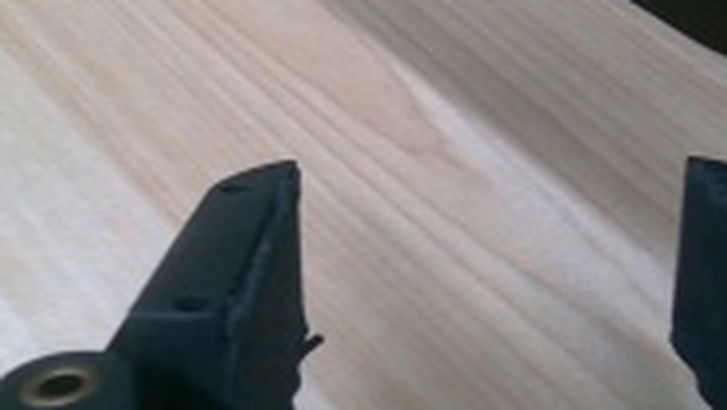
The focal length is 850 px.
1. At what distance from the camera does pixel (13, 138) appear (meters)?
Approximately 0.156m.
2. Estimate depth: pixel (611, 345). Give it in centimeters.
Approximately 11.8cm.
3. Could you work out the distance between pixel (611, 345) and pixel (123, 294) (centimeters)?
approx 7.5cm
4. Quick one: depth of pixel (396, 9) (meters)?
It's about 0.151m away.
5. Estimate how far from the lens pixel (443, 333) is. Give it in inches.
Roughly 4.9in.
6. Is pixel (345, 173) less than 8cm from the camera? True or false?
False
